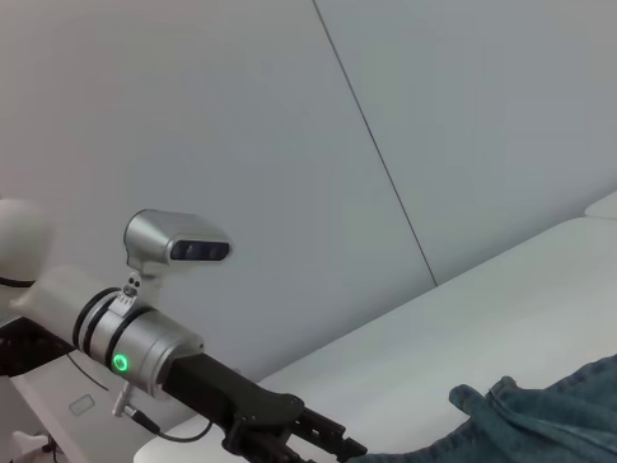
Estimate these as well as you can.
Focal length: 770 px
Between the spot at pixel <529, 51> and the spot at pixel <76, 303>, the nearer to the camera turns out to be the spot at pixel <76, 303>.
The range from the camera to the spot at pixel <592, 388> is 53.3cm.
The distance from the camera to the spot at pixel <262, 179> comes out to 86.7cm.
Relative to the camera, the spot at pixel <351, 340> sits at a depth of 85.7cm.
